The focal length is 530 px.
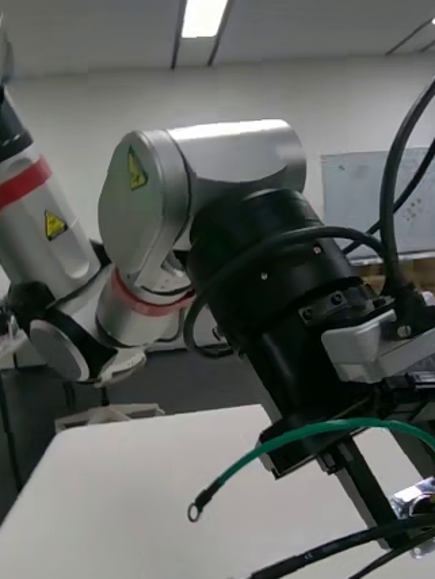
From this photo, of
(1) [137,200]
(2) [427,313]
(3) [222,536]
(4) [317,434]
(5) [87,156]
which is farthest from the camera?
(5) [87,156]

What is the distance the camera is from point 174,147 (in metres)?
0.318

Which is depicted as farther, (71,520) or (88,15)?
(88,15)

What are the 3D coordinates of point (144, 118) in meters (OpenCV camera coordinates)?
(-0.655, -1.525, 4.997)

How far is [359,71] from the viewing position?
5.039 meters

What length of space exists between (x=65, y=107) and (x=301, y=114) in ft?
6.976

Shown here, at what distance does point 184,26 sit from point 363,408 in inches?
178.93

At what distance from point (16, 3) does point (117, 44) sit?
0.876 m

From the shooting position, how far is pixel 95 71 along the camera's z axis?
4.995m

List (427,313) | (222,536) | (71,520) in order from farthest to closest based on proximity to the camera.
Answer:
(71,520), (222,536), (427,313)

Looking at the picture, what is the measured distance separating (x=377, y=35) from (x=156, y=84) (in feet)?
6.408

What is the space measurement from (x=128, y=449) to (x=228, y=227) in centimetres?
85.1

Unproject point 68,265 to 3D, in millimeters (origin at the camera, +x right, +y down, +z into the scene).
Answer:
(-143, -23, 523)

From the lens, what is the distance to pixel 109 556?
67.4 cm

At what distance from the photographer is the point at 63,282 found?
0.521 meters

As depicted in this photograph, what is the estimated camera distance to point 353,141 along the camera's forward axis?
5.032 metres

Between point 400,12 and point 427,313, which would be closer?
point 427,313

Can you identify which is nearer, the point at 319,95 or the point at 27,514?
the point at 27,514

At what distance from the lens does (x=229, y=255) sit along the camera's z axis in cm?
30.3

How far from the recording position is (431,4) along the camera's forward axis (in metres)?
4.246

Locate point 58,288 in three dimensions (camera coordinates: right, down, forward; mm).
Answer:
(-153, 0, 522)

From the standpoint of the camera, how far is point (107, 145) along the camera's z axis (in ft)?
16.382

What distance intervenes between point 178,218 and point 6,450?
299.0 cm
